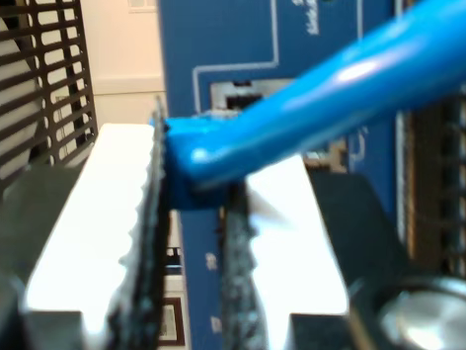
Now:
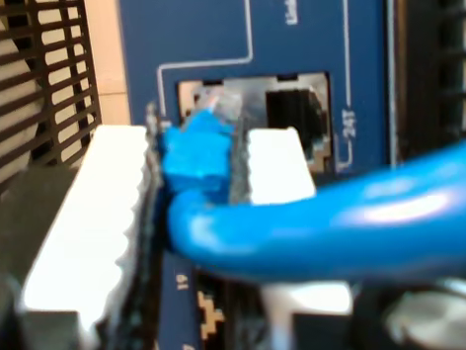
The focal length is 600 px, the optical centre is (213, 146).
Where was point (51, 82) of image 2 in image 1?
[50, 82]
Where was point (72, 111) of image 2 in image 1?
[69, 110]
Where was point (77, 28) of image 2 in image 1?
[73, 29]
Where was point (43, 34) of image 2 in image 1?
[43, 34]
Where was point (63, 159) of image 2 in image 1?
[61, 157]
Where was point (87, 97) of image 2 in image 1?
[83, 97]
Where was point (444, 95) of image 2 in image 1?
[445, 98]
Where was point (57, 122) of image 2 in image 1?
[55, 120]
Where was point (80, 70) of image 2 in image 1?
[76, 71]
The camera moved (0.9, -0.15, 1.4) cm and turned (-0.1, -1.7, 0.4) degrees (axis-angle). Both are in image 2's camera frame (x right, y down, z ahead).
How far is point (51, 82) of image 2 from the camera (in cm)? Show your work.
Match in image 1: (50, 82)
Lens distortion: small
Corrected for the turn = (50, 82) rotated by (0.1, 1.7, -0.4) degrees = (68, 82)
Parallax in x = 68 − 51 = 17 px
Pixels from centre = 68 − 213 = -145 px
Depth = (focal length × move right − pixels from centre × move ahead) ÷ parallax = (600 × 0.9 − (-145) × 1.4) ÷ 17 = (540 − (-203)) ÷ 17 = 743 ÷ 17 = 43.7 cm
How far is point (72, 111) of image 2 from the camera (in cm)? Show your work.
Match in image 1: (69, 110)
Lens distortion: small
Corrected for the turn = (69, 110) rotated by (0.1, 1.7, -0.4) degrees = (87, 110)
Parallax in x = 87 − 72 = 15 px
Pixels from centre = 87 − 213 = -126 px
Depth = (focal length × move right − pixels from centre × move ahead) ÷ parallax = (600 × 0.9 − (-126) × 1.4) ÷ 15 = (540 − (-176.4)) ÷ 15 = 716.4 ÷ 15 = 47.8 cm
